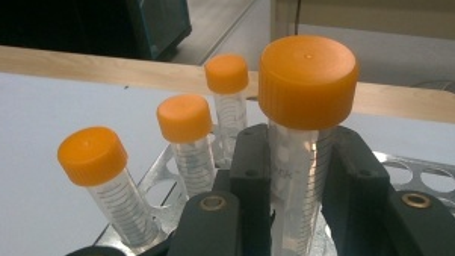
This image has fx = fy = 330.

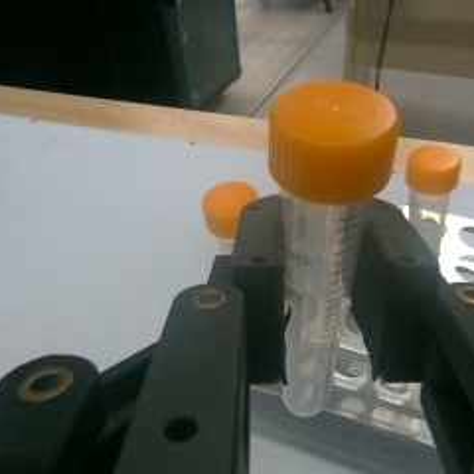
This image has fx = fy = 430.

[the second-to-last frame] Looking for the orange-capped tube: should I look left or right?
left
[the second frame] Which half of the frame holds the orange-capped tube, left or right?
right
